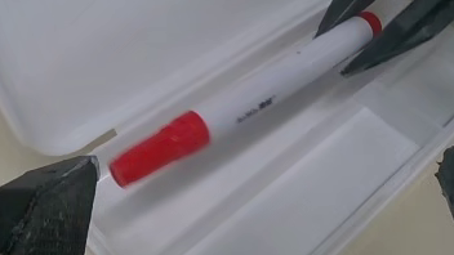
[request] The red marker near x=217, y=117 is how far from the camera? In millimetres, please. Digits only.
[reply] 194
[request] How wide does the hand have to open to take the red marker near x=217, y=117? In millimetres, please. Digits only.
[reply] 15
